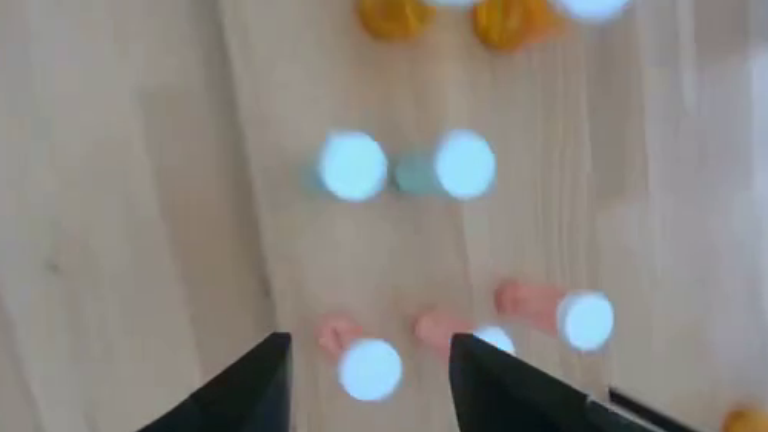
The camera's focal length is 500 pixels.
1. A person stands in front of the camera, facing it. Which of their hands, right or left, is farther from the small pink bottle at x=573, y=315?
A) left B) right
B
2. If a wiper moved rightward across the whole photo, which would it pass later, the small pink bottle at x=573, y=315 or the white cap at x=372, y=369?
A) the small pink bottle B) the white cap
A
